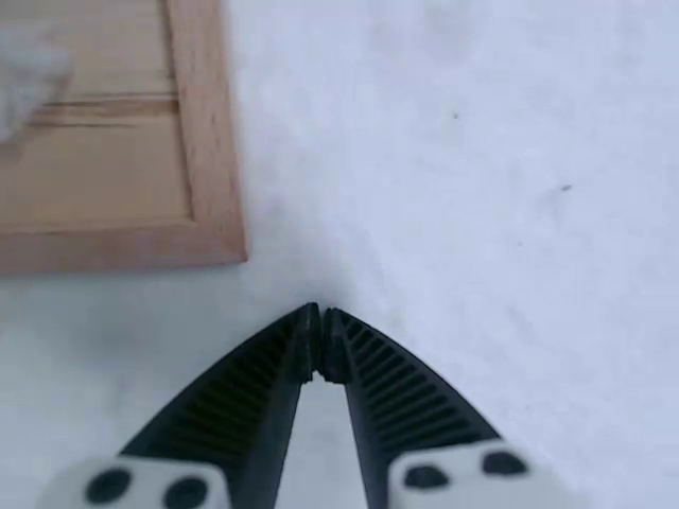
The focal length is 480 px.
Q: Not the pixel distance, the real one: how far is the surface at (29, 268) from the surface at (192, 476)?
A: 6.7 cm.
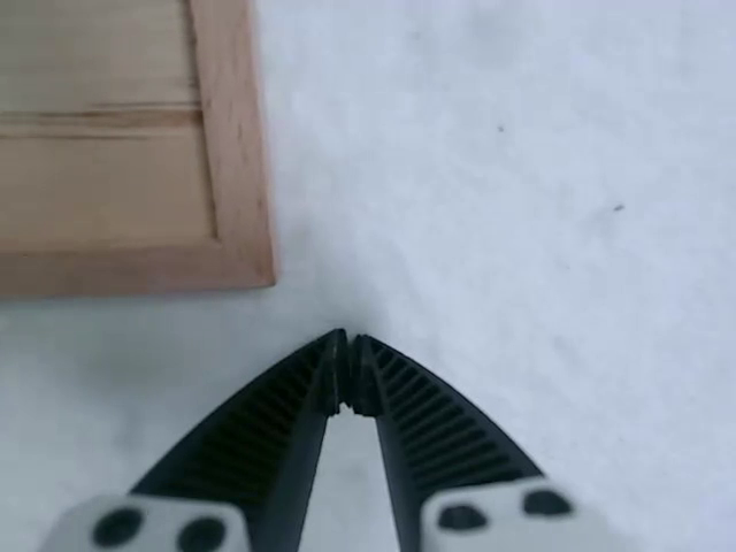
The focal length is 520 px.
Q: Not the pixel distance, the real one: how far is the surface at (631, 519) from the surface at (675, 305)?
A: 6.3 cm.
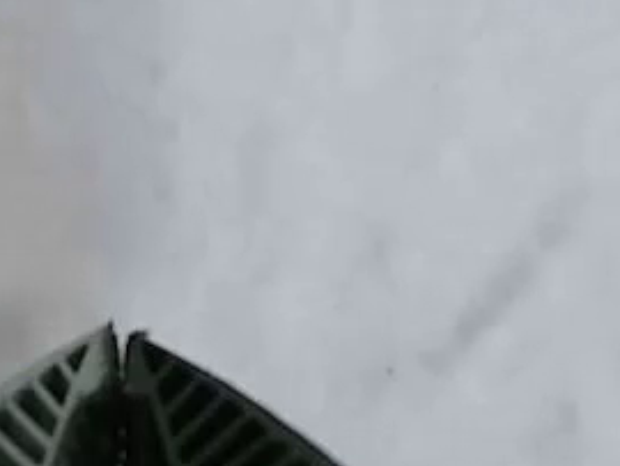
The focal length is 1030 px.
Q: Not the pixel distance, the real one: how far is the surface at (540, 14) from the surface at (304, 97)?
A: 3.2 cm.
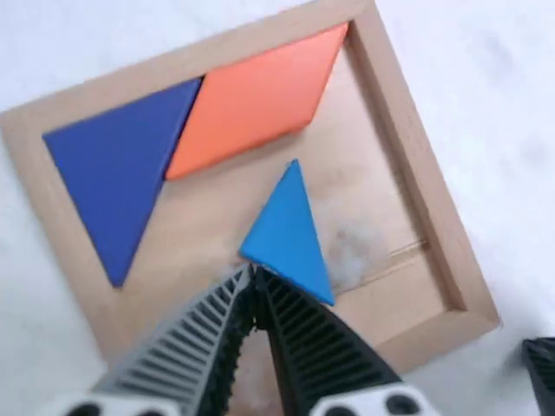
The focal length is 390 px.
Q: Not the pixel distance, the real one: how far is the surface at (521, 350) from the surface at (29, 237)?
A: 17.7 cm.
